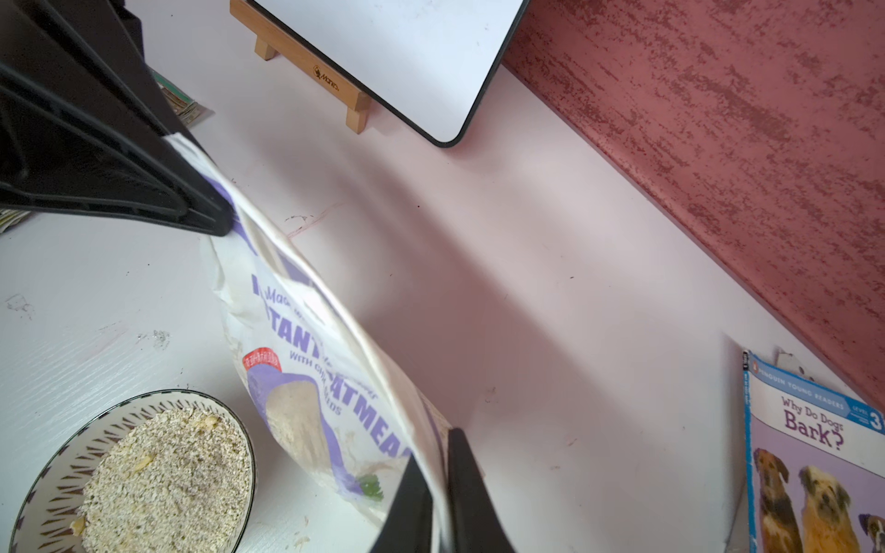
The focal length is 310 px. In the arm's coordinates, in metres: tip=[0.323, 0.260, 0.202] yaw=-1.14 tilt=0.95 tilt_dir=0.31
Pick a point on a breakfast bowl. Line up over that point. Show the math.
Breakfast bowl: pixel (109, 420)
Spot straight below the gripper: (439, 447)
Error right in the picture ≈ -0.178 m
Error up in the picture ≈ 0.009 m
Picture right, in the arm's axes = (cos(yaw), sin(yaw)) = (cos(-1.14), sin(-1.14)) = (0.418, -0.909)
Picture up, in the arm's axes = (-sin(yaw), cos(yaw)) = (0.909, 0.418)
Move = error right × picture right + error up × picture up = -0.178 × (0.418, -0.909) + 0.009 × (0.909, 0.418) = (-0.066, 0.166) m
Target = tip + move = (0.323, 0.260) + (-0.066, 0.166) = (0.257, 0.426) m
Distance to move = √((-0.066)² + 0.166²) = 0.179 m
Lined up to begin with (within 0.02 m)? 0.179 ≥ 0.02, so no
